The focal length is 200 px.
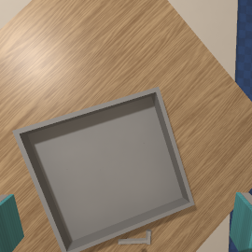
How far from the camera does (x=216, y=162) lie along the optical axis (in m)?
0.312

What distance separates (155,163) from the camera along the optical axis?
29.9 cm

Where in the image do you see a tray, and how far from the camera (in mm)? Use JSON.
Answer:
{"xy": [105, 169], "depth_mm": 291}

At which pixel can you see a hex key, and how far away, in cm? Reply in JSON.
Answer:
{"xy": [137, 240], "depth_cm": 28.3}

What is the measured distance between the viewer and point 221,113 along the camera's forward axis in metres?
0.319

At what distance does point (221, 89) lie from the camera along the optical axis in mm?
322

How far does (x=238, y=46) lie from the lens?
109.0cm

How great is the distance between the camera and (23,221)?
27.6 centimetres
